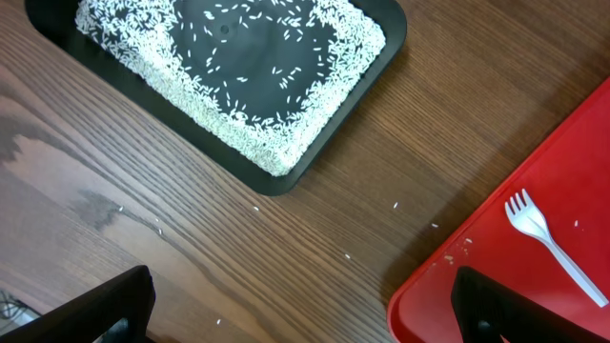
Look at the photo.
The distance from the camera to the red tray at pixel <534, 285> is 12 inches.
The surface at <308, 30> and the table at pixel <305, 305> sit about 11 inches from each other.
The distance from the camera to the surface at <280, 27> comes out to 11 inches.
Looking through the camera, the surface at <283, 222> is about 12 inches away.
In this photo, of the surface at <308, 30> and the surface at <274, 215>, the more distant one is the surface at <274, 215>.
Relative to the camera, the table at pixel <305, 305> sits at a depth of 13 inches.
The surface at <516, 250> lies at roughly 12 inches from the camera.
The camera is separated from the surface at <145, 55> by 11 inches.
